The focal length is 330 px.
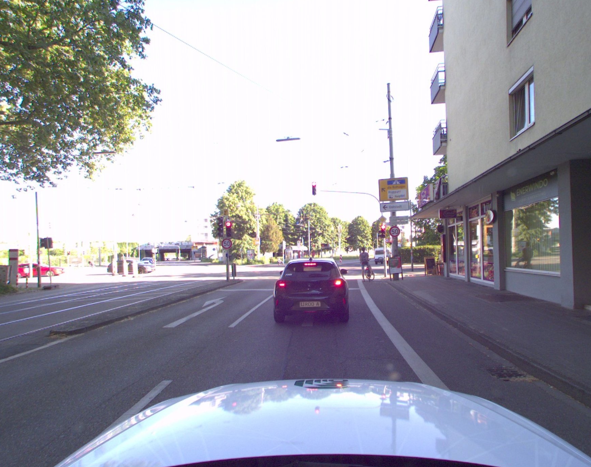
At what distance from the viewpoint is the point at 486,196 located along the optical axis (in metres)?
11.1

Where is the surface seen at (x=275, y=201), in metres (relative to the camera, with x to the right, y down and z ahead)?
(-4.34, -7.17, 78.19)

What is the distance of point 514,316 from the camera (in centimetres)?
626

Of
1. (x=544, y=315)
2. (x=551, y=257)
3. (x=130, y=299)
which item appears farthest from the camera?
(x=130, y=299)

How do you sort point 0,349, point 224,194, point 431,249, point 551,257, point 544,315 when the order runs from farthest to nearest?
point 224,194, point 431,249, point 551,257, point 544,315, point 0,349

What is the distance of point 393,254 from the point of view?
3789 centimetres

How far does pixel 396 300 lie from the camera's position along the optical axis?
10038 millimetres

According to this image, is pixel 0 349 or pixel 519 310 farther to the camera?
pixel 519 310

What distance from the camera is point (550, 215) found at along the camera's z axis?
8655 mm

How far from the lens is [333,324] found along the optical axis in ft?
22.8

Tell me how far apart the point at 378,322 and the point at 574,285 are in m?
4.27

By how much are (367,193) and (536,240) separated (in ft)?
39.2

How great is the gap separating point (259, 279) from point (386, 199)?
898 centimetres

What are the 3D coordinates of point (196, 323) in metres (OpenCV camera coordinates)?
(-2.18, 2.01, 7.41)

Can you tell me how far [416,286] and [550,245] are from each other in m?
4.90

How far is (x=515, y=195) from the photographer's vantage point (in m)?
9.32

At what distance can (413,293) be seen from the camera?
10.7m

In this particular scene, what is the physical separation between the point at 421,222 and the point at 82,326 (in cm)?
3851

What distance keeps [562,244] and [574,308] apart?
139cm

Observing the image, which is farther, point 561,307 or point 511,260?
point 511,260

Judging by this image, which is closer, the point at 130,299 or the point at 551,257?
the point at 551,257

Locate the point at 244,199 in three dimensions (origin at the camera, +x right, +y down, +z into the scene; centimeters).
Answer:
(-910, -599, 6191)

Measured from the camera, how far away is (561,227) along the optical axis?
6989 mm
